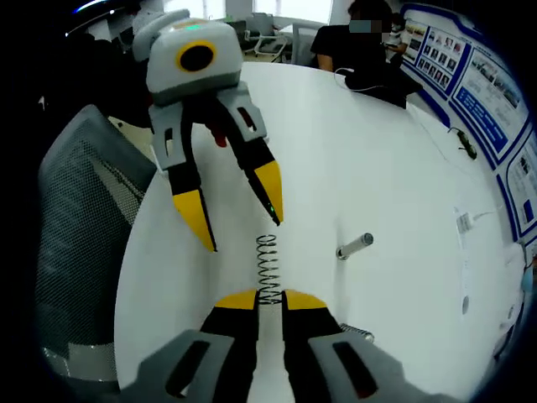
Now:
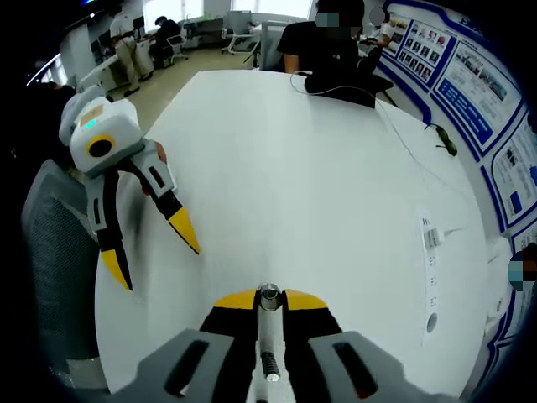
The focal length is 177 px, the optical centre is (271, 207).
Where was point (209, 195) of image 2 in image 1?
[277, 162]
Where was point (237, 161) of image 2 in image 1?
[301, 137]
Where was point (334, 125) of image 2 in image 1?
[376, 119]
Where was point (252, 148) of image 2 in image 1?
[312, 127]
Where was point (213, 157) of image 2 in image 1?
[276, 131]
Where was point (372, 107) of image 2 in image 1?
[403, 107]
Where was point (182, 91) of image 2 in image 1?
hidden
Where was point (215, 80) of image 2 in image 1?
[260, 70]
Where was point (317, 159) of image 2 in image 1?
[369, 144]
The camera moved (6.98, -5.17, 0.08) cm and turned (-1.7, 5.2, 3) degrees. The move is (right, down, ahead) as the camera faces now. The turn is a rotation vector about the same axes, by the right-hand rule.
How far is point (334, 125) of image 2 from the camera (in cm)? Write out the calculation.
Same point in image 1: (376, 119)
Lens distortion: too large to triangulate
Estimated depth ≈ 33.9 cm
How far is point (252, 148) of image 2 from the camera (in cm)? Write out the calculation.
Same point in image 1: (312, 127)
Lens distortion: too large to triangulate
Estimated depth ≈ 28.2 cm
